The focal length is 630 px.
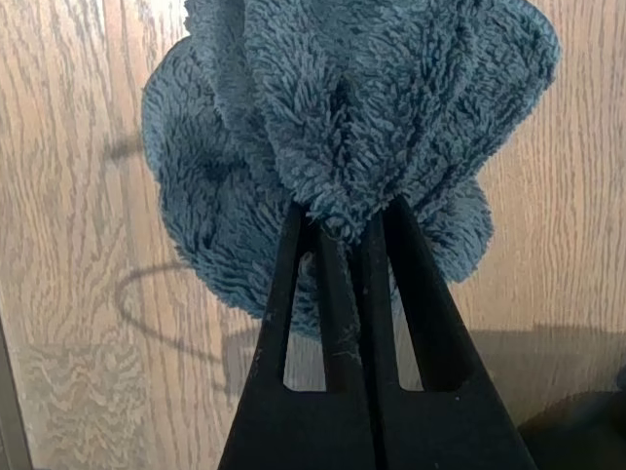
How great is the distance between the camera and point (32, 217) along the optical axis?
528mm

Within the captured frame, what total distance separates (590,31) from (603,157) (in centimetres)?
10.1

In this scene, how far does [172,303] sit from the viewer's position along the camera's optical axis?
565 mm

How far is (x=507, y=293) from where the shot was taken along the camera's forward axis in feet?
1.86

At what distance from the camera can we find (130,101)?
0.49 meters

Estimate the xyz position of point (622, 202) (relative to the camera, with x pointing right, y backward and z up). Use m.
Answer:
(0.255, -0.532, 0.027)

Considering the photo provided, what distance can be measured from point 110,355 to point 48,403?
0.09m

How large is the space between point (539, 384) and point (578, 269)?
0.401 feet

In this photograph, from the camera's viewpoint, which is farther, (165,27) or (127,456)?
(127,456)

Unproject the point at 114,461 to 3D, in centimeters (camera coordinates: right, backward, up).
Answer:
(-20.2, -64.4, -23.1)

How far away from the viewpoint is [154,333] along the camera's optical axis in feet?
1.90

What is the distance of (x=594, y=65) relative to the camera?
1.589ft

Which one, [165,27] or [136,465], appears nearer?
[165,27]

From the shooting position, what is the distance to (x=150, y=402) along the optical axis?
611mm

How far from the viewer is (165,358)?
590mm

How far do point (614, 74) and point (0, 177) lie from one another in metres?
0.49

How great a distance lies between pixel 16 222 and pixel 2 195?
0.084 ft

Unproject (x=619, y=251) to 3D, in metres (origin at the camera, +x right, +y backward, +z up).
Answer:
(0.261, -0.550, -0.013)

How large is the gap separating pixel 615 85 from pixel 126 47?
0.37 meters

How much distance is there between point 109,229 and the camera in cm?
53.4
